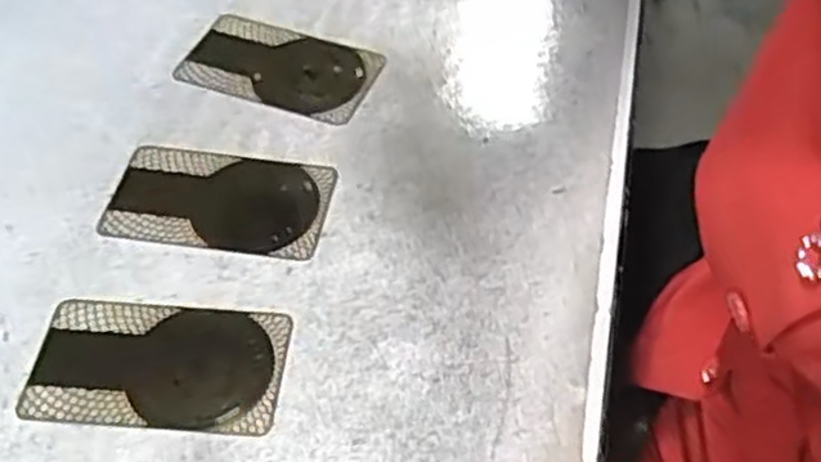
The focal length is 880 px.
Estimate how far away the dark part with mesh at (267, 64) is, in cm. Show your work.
Edges: (193, 46), (368, 92)
Actual size ≈ 8.2 cm
Size in the image = √((368 - 193)² + (92 - 46)²) = 181 px
Depth = focal length · actual size / size in the image = 880 · 8.2 / 181 = 39.9 cm
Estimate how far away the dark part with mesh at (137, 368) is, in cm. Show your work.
Edges: (35, 359), (281, 378)
Actual size ≈ 8.6 cm
Size in the image = √((281 - 35)² + (378 - 359)²) = 247 px
Depth = focal length · actual size / size in the image = 880 · 8.6 / 247 = 30.6 cm
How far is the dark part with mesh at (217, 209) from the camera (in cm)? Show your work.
Edges: (112, 193), (326, 217)
Actual size ≈ 8.6 cm
Size in the image = √((326 - 112)² + (217 - 193)²) = 215 px
Depth = focal length · actual size / size in the image = 880 · 8.6 / 215 = 35.2 cm
